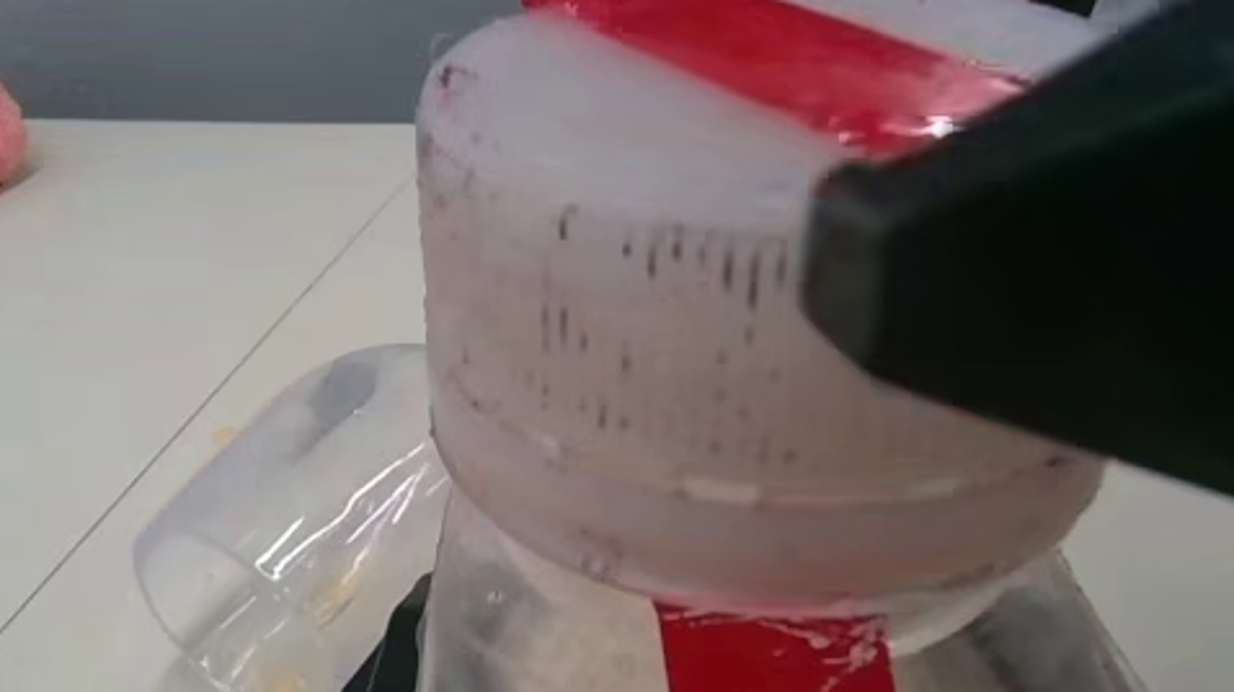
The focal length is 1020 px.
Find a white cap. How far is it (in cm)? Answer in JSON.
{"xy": [649, 417], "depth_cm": 5.3}
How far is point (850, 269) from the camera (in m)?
0.048
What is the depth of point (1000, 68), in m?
0.061
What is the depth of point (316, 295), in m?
0.417
